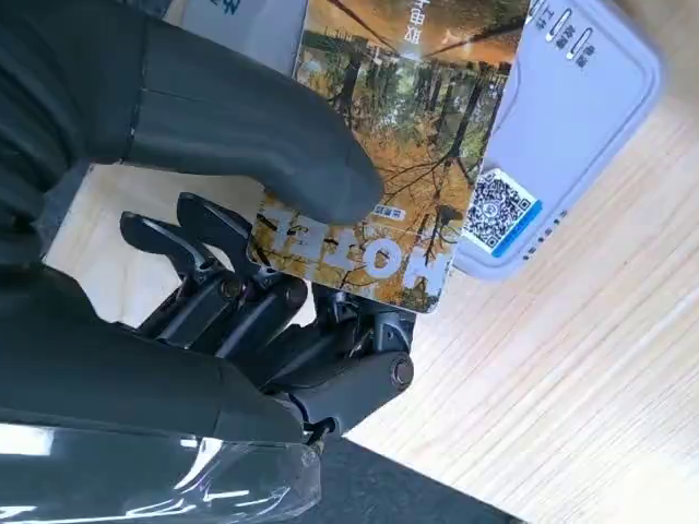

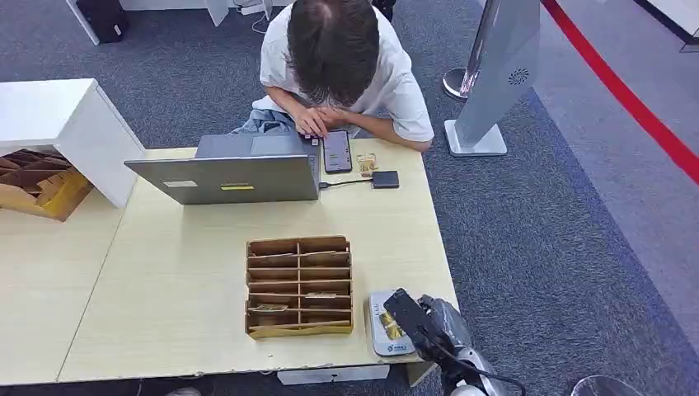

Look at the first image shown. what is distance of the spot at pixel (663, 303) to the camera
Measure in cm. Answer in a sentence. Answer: The distance between the lens and the spot at pixel (663, 303) is 19.0 centimetres.
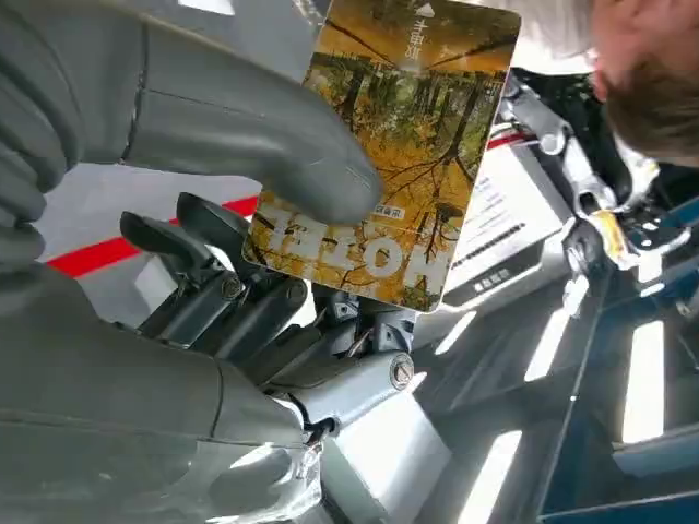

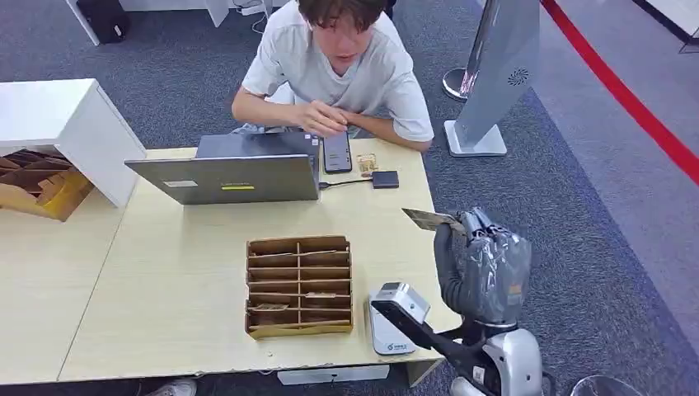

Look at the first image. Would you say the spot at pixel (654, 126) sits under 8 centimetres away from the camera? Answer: no
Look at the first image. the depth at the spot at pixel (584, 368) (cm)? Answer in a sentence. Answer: The spot at pixel (584, 368) lies at roughly 20.5 centimetres from the camera.
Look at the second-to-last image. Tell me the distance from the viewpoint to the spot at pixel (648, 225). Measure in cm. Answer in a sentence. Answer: The spot at pixel (648, 225) has a depth from the camera of 185.5 centimetres.
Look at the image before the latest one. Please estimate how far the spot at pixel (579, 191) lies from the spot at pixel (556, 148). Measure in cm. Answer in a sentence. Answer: Going straight from the spot at pixel (579, 191) to the spot at pixel (556, 148) covers 18.4 centimetres.
